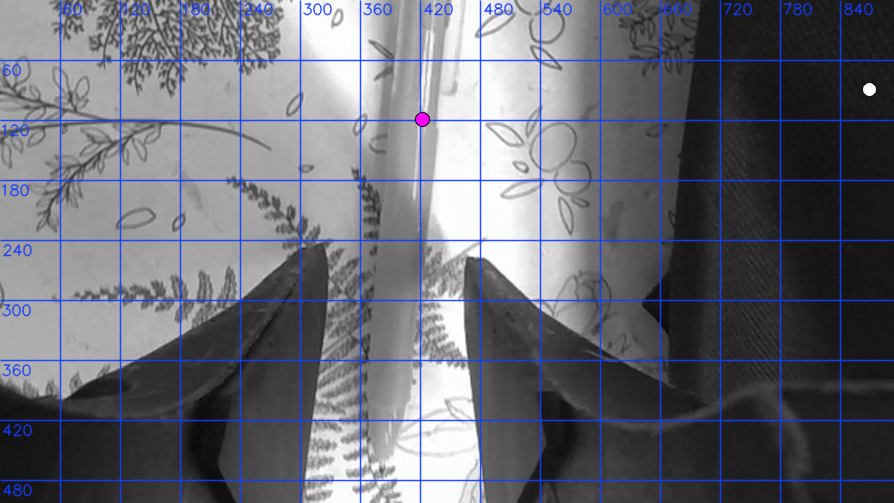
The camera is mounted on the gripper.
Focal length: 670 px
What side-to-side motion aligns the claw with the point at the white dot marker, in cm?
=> 8.0 centimetres to the right
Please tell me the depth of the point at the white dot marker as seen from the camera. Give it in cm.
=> Approx. 10.9 centimetres
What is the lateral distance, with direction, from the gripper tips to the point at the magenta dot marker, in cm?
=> 0.7 centimetres to the right
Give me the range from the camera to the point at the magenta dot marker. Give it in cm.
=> Approx. 14.8 centimetres
